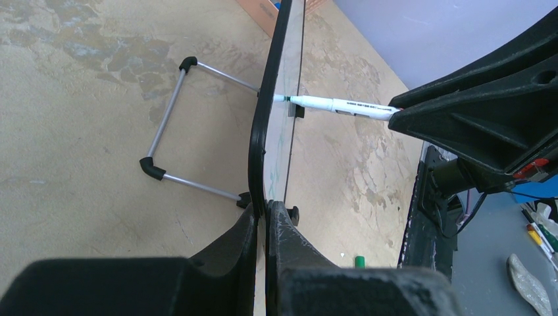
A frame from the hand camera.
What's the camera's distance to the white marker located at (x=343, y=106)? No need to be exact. Roughly 8 in.
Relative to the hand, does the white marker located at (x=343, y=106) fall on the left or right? Right.
